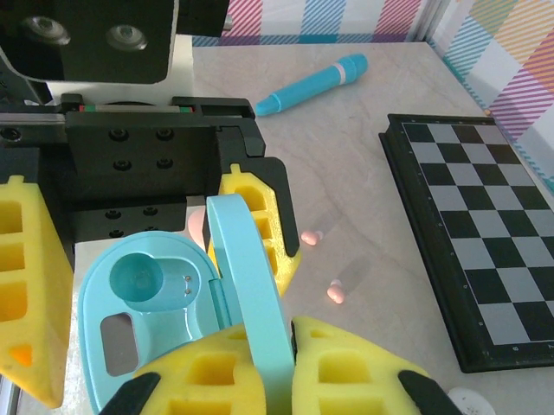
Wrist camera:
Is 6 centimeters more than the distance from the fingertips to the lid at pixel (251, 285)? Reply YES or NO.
YES
